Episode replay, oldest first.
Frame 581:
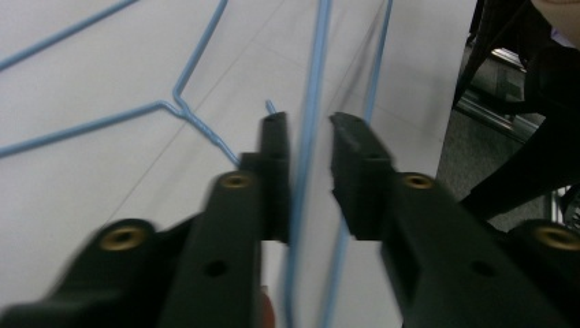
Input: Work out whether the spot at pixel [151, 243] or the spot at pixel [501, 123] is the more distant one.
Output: the spot at pixel [501, 123]
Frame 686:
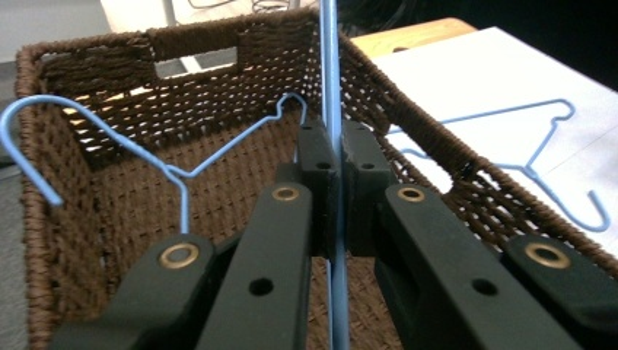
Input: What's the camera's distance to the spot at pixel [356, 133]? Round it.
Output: roughly 11 cm
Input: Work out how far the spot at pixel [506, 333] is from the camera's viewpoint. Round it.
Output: roughly 5 cm
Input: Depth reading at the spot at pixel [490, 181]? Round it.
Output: roughly 22 cm
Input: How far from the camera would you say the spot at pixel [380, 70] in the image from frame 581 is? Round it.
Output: roughly 29 cm
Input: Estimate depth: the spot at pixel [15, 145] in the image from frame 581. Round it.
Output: roughly 19 cm
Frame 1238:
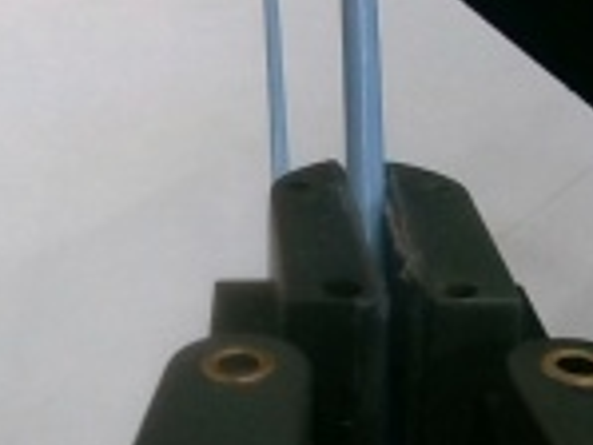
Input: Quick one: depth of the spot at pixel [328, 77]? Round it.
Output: roughly 50 cm
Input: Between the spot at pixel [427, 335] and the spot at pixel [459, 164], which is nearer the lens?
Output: the spot at pixel [427, 335]
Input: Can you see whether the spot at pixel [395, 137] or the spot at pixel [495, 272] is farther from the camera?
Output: the spot at pixel [395, 137]
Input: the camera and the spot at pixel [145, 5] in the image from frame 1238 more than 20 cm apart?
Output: yes
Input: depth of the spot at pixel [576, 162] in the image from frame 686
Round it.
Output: roughly 42 cm
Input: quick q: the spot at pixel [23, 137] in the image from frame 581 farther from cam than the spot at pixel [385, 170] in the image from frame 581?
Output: yes
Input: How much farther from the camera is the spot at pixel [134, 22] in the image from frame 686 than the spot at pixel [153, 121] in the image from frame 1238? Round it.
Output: 129 cm
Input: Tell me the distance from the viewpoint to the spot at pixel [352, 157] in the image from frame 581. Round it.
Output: roughly 9 cm
